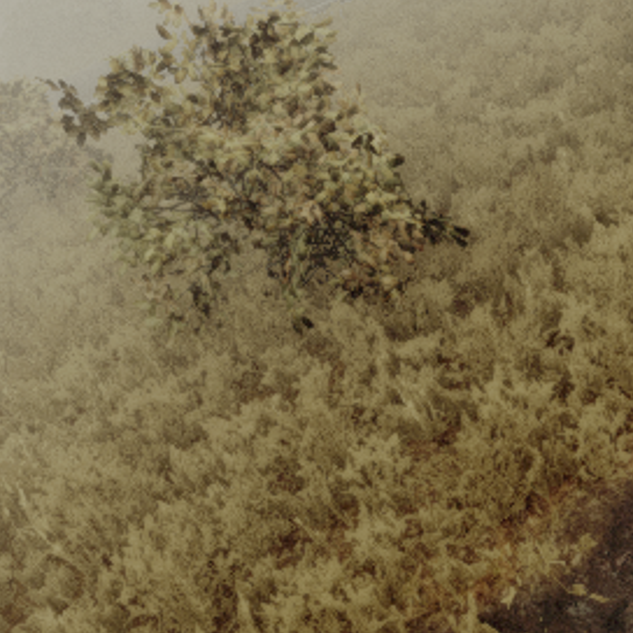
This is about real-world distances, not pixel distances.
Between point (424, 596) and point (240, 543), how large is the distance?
3.63 feet

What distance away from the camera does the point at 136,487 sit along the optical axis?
5461 mm

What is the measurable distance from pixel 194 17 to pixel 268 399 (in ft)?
81.7

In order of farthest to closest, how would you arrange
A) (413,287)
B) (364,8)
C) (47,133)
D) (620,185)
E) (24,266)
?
(364,8) > (47,133) > (24,266) > (620,185) > (413,287)

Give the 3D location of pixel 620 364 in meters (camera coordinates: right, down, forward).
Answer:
(1.90, 0.27, 4.79)

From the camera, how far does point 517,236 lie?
6204mm

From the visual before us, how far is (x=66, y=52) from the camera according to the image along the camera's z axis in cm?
3108

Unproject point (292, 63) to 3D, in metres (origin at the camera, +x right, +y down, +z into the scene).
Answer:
(-0.20, -2.05, 5.81)

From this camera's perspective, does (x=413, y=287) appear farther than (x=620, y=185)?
No

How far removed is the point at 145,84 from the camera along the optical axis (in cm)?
536

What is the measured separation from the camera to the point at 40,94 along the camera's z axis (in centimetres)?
1236

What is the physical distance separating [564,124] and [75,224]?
7187 millimetres

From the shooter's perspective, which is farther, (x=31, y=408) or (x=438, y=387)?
(x=31, y=408)

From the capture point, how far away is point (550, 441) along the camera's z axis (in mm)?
4626

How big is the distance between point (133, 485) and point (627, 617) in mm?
3293

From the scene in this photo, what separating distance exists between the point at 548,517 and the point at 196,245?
340cm

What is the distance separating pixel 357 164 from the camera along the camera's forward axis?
537 centimetres

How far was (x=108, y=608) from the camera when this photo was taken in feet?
15.5

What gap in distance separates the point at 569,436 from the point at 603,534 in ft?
1.73

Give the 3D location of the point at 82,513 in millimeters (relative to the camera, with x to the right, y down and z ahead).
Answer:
(-1605, 1312, 5227)

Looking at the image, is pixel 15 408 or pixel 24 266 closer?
pixel 15 408

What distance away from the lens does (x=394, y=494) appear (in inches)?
189

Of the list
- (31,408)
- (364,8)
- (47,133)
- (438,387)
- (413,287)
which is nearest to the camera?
(438,387)
